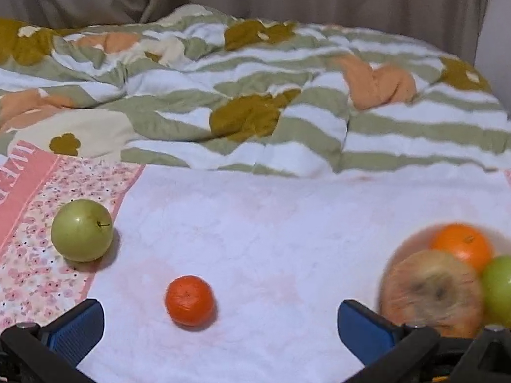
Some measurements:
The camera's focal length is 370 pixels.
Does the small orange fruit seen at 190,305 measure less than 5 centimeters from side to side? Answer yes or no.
yes
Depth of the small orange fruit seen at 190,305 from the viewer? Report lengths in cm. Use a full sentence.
From the viewpoint of this photo, the small orange fruit seen at 190,305 is 25.5 centimeters away.
